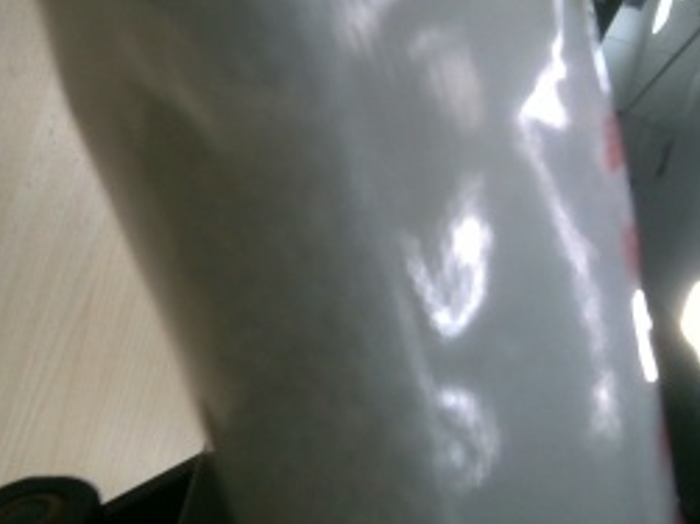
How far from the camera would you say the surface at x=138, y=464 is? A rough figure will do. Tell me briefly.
Looks like 39 cm.

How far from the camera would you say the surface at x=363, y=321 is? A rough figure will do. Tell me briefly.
Looks like 6 cm.

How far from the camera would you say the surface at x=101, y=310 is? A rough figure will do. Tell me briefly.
Looks like 30 cm.

